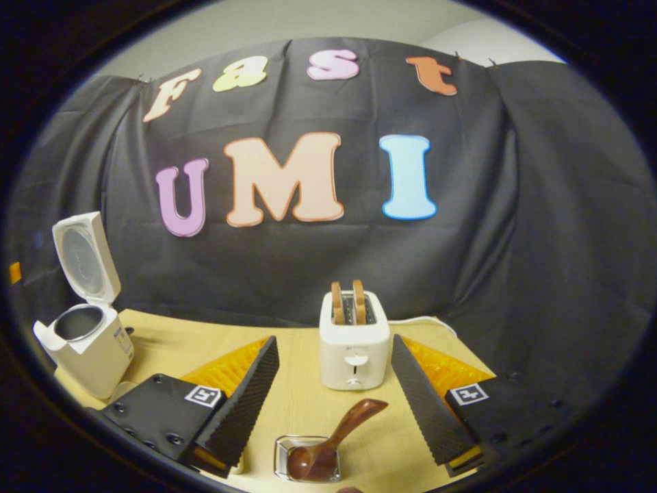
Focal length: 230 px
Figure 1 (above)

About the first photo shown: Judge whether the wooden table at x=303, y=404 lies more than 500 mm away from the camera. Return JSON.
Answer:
{"value": false}
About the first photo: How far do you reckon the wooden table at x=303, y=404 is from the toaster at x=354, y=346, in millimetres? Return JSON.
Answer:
{"value_mm": 191}
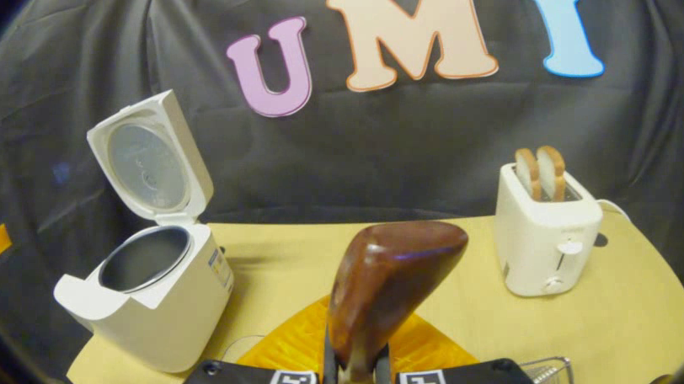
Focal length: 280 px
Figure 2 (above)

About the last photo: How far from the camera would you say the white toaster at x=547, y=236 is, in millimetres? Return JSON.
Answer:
{"value_mm": 288}
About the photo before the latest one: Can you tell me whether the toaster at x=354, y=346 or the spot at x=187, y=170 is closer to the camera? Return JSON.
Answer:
{"value": "toaster at x=354, y=346"}
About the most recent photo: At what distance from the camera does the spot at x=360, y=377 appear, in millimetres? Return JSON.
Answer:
{"value_mm": 85}
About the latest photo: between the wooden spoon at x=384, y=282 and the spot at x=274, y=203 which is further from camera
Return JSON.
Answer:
{"value": "spot at x=274, y=203"}
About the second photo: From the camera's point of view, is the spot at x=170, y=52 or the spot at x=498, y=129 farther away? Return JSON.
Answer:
{"value": "spot at x=170, y=52"}
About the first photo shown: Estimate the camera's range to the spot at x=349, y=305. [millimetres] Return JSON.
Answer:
{"value_mm": 449}
